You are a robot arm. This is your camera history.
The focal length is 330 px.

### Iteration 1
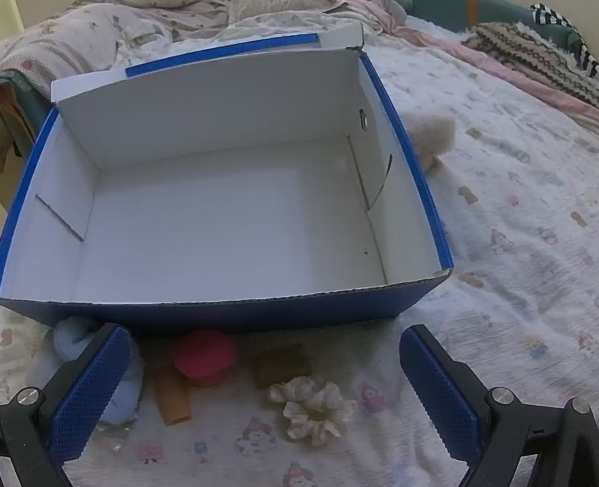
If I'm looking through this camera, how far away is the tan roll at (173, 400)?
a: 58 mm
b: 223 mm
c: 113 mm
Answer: b

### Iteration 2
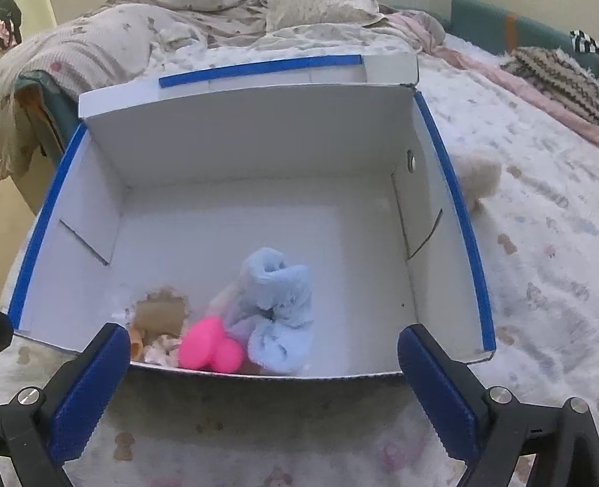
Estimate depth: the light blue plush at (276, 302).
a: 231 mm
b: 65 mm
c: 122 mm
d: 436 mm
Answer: a
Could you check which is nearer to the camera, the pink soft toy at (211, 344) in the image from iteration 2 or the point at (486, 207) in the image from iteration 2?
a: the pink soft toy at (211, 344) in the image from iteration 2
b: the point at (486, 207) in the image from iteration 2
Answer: a
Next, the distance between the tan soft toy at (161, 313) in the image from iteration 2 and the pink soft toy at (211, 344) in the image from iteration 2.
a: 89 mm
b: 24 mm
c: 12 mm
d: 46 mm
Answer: a
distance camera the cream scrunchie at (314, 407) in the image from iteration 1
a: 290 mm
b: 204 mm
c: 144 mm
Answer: b
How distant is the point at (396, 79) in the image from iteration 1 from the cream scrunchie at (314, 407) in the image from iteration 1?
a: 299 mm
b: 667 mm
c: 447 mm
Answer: b
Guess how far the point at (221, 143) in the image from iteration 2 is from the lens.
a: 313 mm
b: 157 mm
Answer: a
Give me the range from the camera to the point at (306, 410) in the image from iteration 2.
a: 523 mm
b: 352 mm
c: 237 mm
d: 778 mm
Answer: c
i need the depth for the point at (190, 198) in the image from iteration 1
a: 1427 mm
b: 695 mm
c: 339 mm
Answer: c
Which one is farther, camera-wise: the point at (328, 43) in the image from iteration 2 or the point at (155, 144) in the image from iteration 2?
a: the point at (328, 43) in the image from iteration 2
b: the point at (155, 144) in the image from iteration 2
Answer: a
